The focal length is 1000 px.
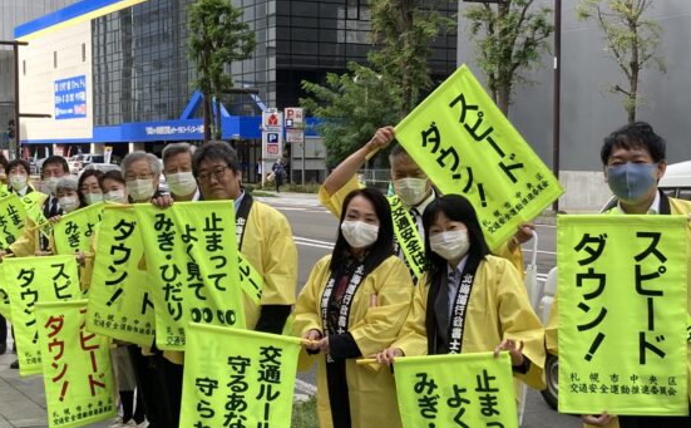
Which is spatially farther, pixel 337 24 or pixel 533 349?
pixel 337 24

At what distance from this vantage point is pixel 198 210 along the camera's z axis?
504 cm

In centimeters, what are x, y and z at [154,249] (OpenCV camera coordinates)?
(-101, 19, 527)

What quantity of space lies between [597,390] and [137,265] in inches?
121

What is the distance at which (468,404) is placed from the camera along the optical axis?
12.9 feet

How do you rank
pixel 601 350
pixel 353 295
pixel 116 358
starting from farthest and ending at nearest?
pixel 116 358 → pixel 353 295 → pixel 601 350

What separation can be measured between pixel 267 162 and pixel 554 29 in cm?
2195

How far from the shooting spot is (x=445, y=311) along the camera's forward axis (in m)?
4.12

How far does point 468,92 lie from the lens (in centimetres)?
472

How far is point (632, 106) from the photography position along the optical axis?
91.8 ft

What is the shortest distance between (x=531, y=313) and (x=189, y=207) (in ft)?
6.33

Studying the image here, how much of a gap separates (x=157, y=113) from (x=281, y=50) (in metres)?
14.7

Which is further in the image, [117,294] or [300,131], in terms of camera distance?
[300,131]

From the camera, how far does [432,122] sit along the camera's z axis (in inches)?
186

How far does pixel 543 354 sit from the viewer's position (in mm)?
3898

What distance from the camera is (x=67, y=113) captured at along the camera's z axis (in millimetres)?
76982

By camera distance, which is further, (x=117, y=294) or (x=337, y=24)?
(x=337, y=24)

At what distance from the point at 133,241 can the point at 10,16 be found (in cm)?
371

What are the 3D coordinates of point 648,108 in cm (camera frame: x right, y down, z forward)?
(876, -303, 2950)

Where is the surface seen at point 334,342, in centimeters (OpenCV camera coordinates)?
(-5, 56, 435)

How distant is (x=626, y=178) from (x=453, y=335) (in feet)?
2.99

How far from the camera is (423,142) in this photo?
4701 mm

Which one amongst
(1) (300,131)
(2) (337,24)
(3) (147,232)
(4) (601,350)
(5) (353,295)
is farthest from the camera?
(2) (337,24)
